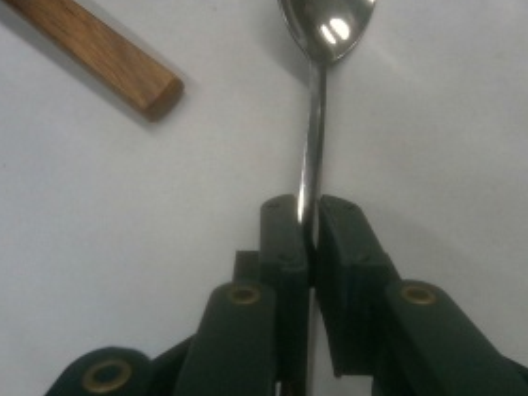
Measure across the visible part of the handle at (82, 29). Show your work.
True size ≈ 1.3 cm
Opposite edges: (66, 49), (93, 17)
Size in the image = √((93 - 66)² + (49 - 17)²) = 42 px
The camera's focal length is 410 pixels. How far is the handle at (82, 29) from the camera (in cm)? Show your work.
Depth = focal length × true size / size in the image = 410 × 1.3 / 42 = 12.7 cm
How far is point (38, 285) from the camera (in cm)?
12.0
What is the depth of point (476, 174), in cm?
11.4
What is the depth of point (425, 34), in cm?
12.7
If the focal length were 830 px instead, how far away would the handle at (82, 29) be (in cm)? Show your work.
Depth = focal length × true size / size in the image = 830 × 1.3 / 42 = 25.7 cm
